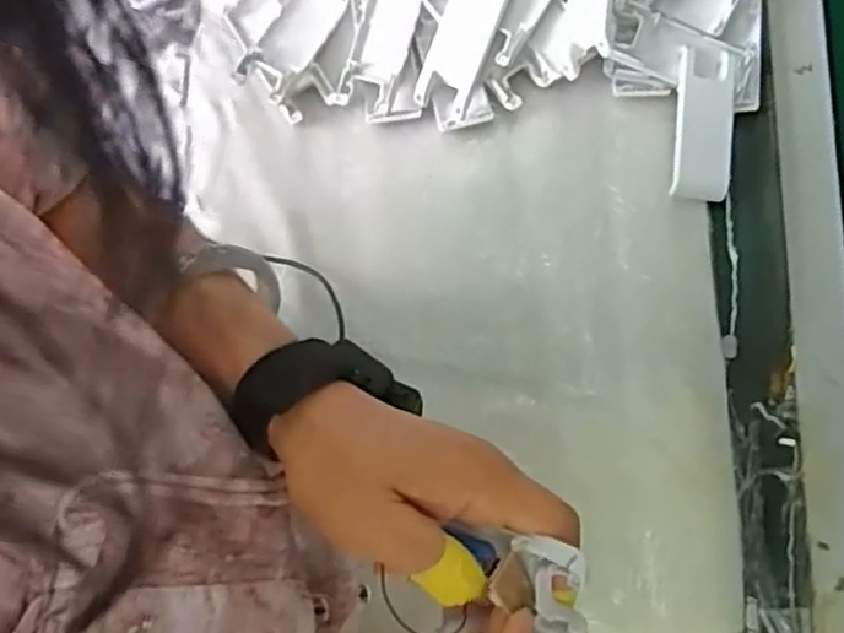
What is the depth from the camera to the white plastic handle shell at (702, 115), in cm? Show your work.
Opposite edges: (708, 45), (698, 202)
Actual size parallel to the image plane ≈ 10.8 cm
Apparent size = sqrt((708 - 698)^2 + (202 - 45)^2) = 157 px
Focal length ≈ 810 px
Distance from the camera = focal length * actual size / apparent size = 810 * 10.8 / 157 = 55.7 cm
